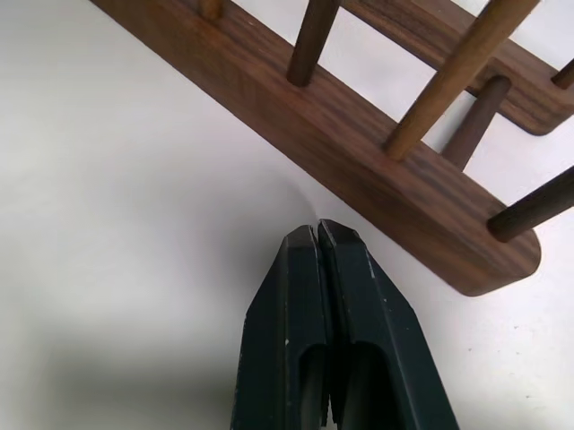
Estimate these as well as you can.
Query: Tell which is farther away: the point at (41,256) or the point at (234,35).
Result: The point at (234,35).
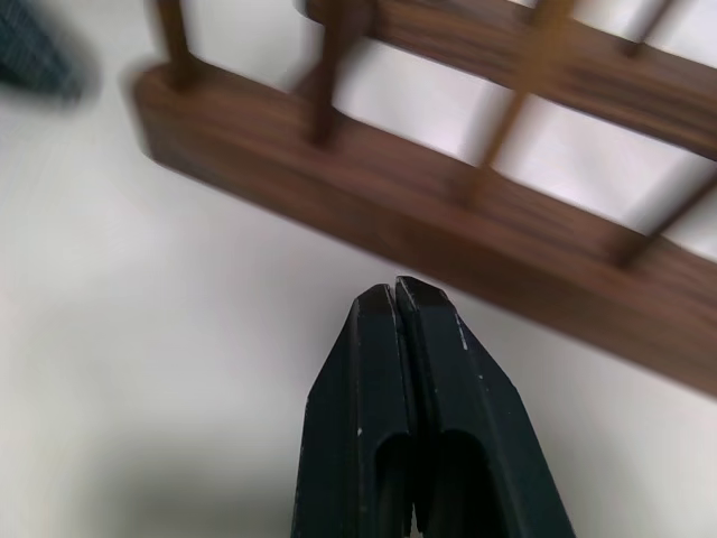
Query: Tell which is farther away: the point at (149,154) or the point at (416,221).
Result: The point at (149,154).
